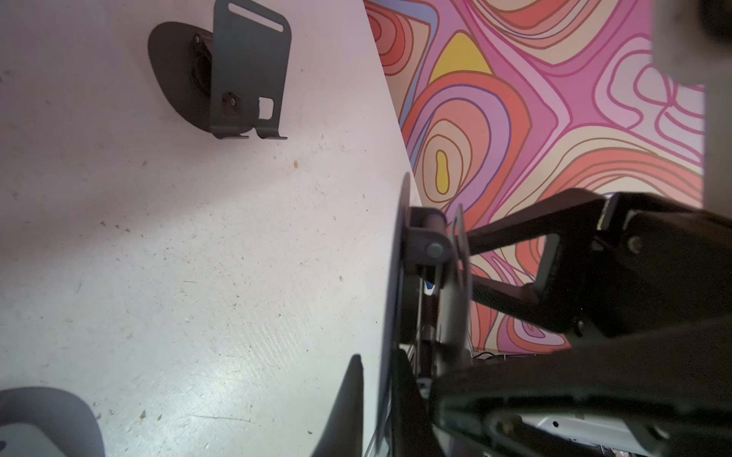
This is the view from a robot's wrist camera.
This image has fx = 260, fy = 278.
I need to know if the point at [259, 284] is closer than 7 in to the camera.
nope
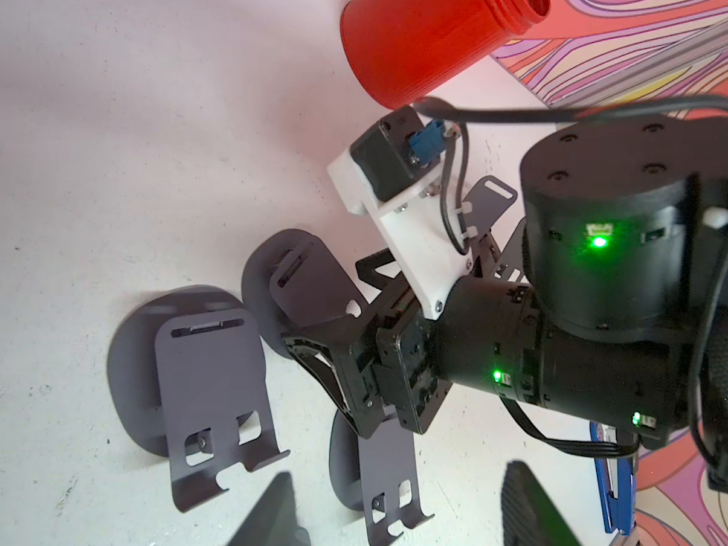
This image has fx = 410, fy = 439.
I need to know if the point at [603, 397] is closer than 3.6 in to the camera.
nope
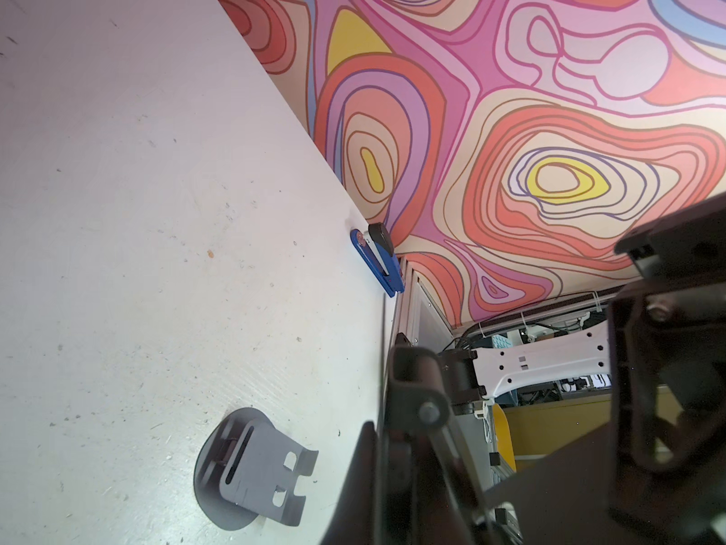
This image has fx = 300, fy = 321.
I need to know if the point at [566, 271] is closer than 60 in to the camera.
yep
